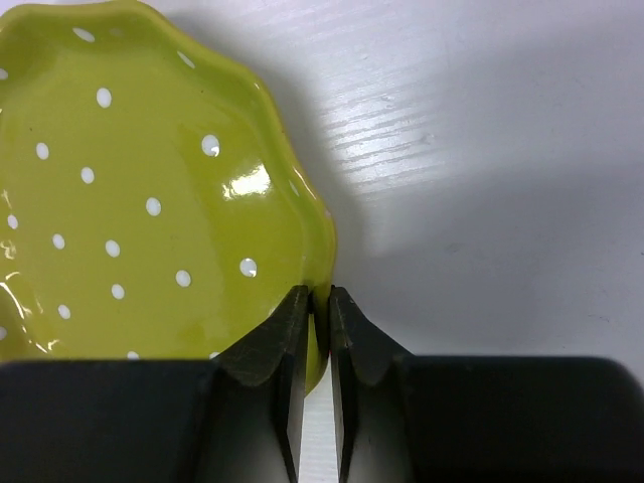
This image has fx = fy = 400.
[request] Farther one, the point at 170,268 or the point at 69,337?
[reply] point at 69,337
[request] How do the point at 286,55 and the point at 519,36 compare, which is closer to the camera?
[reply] point at 519,36
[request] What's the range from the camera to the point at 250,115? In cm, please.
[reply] 13.7
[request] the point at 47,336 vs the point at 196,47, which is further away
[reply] point at 47,336
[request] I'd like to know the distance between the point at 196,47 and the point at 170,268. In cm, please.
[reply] 8.5
